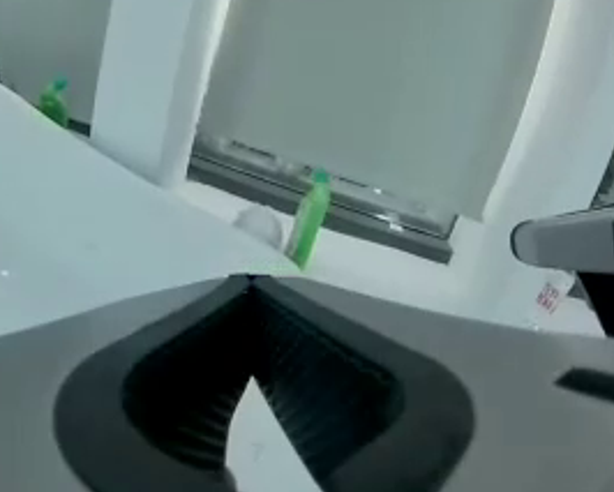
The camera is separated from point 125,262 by 75.4 centimetres.
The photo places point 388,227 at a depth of 105.8 centimetres.
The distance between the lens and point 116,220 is 71.7 centimetres.
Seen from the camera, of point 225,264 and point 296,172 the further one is point 296,172.
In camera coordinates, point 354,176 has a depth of 86.9 centimetres.
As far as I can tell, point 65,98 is 83.3 centimetres from the camera.
